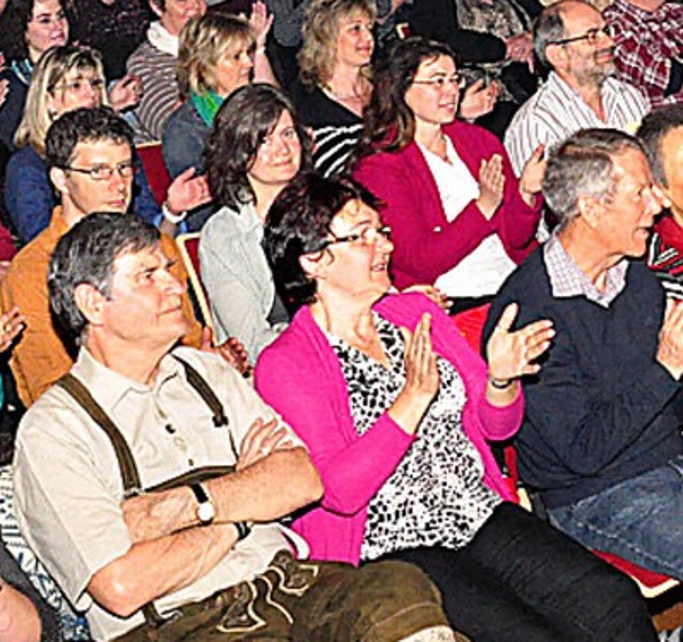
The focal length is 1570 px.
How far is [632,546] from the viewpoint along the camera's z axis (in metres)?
3.07

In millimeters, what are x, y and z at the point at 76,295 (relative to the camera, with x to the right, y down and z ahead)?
(-466, -45, 2751)

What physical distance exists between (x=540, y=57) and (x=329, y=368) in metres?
2.03

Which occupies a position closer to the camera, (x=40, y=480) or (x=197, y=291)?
(x=40, y=480)

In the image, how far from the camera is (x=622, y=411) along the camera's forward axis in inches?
123

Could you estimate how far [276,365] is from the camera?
9.66 ft

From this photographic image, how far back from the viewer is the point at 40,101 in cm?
424

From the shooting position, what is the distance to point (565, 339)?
313 cm

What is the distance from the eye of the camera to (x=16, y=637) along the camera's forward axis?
7.92 ft

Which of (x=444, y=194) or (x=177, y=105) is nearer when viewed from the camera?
(x=444, y=194)

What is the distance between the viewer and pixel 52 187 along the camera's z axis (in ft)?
13.8

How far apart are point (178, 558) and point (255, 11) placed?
132 inches

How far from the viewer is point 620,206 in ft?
10.6

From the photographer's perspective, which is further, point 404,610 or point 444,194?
point 444,194

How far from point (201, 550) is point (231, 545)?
0.21 feet

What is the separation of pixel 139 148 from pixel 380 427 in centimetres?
209

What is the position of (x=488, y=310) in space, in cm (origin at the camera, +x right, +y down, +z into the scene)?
(31, -2, 339)

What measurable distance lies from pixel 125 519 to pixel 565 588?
83 cm

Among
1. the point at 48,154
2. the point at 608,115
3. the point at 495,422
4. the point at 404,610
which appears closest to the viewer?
the point at 404,610

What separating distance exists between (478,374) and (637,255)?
48 cm

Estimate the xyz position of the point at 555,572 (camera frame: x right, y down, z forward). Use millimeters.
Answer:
(391, 460, 2882)

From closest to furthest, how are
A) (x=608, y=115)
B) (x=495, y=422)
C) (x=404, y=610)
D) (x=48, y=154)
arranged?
(x=404, y=610), (x=495, y=422), (x=48, y=154), (x=608, y=115)

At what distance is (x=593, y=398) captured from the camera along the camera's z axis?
123 inches
